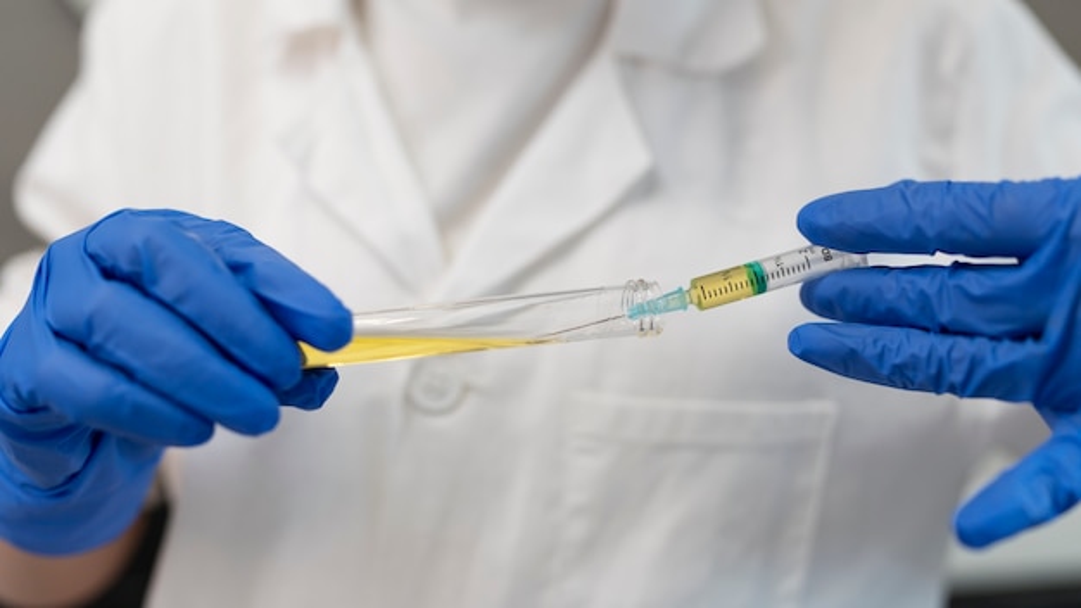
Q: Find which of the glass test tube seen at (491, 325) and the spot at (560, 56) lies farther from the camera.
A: Depth comparison of the glass test tube seen at (491, 325) and the spot at (560, 56): the farther is the spot at (560, 56).
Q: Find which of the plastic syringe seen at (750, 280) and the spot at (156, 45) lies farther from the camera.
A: Depth comparison of the plastic syringe seen at (750, 280) and the spot at (156, 45): the farther is the spot at (156, 45).
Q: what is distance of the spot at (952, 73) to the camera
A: The spot at (952, 73) is at a depth of 57.3 centimetres.
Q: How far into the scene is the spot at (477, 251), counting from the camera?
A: The z-distance from the camera to the spot at (477, 251) is 54.1 centimetres.
